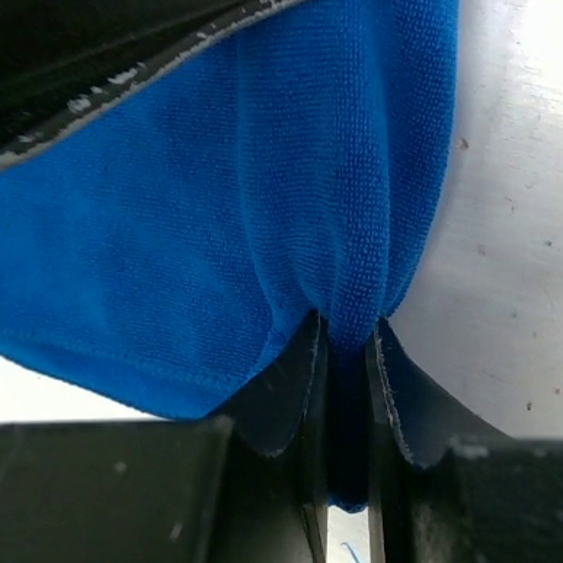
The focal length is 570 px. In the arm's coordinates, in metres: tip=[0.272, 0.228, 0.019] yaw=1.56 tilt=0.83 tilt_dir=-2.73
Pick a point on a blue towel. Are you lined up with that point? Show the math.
Blue towel: pixel (149, 259)
Where the gripper would land if lowered straight down: (365, 317)
Error right in the image ≈ -0.068 m
Error up in the image ≈ 0.013 m
Image right, in the arm's axes = (cos(yaw), sin(yaw)) = (cos(1.56), sin(1.56)) = (0.011, 1.000)
Image up, in the arm's axes = (-sin(yaw), cos(yaw)) = (-1.000, 0.011)
Move = error right × image right + error up × image up = -0.068 × (0.011, 1.000) + 0.013 × (-1.000, 0.011) = (-0.014, -0.068) m
Target = tip + move = (0.272, 0.228) + (-0.014, -0.068) = (0.258, 0.160) m
Distance to move = √((-0.014)² + (-0.068)²) = 0.069 m
Lined up (within 0.02 m)? 0.069 ≥ 0.02, so no
